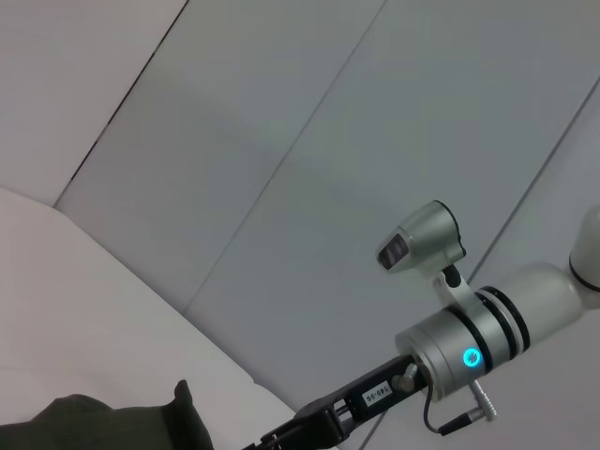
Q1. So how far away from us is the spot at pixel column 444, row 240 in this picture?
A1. 48.2 cm

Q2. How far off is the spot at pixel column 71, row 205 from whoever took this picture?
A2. 116.0 cm

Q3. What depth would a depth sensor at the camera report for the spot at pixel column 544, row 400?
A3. 78.5 cm

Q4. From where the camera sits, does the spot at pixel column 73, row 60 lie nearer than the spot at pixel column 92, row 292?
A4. No

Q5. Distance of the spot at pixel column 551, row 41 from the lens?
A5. 89.2 cm

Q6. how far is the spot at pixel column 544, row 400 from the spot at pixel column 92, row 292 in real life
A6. 64.7 cm

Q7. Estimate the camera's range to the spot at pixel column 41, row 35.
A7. 98.2 cm

